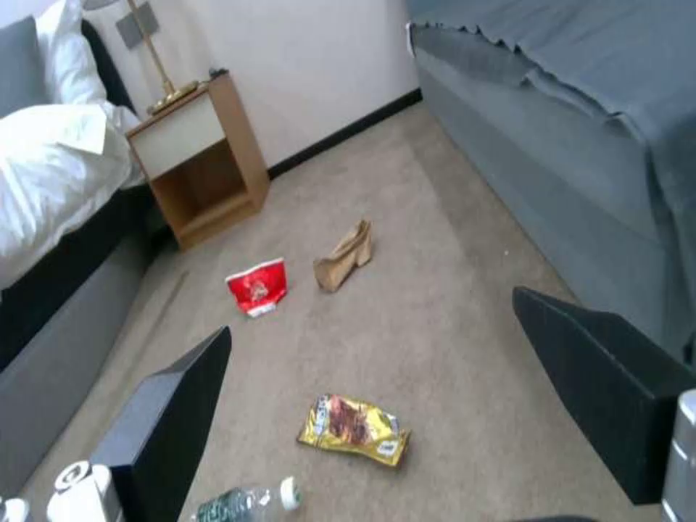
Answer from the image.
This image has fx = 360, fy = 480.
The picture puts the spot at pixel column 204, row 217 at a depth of 159.2 cm.
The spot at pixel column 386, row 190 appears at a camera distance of 116.2 cm.
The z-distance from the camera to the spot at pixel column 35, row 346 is 91.9 cm.
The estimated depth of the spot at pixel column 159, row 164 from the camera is 144.9 cm.
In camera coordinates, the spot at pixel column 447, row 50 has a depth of 82.9 cm.
